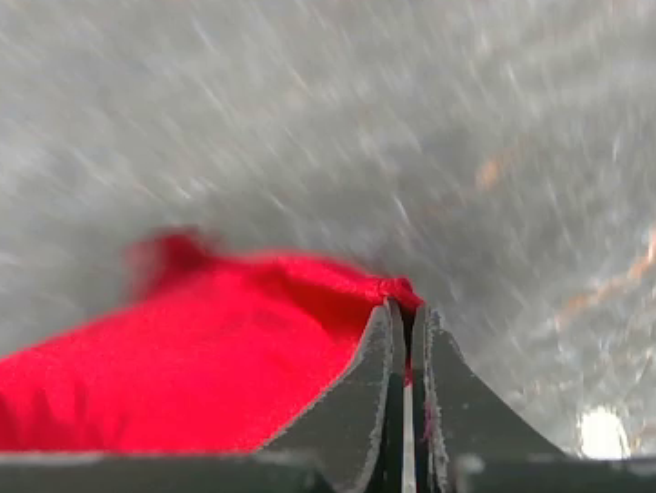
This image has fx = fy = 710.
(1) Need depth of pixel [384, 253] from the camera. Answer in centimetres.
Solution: about 46.6 centimetres
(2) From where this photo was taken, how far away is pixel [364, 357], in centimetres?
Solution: about 11.0 centimetres
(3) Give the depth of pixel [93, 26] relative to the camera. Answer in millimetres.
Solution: about 563 millimetres
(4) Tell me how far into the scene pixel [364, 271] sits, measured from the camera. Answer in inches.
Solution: about 18.4 inches
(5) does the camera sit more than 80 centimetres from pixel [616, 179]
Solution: no
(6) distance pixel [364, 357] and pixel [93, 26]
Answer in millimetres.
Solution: about 523 millimetres
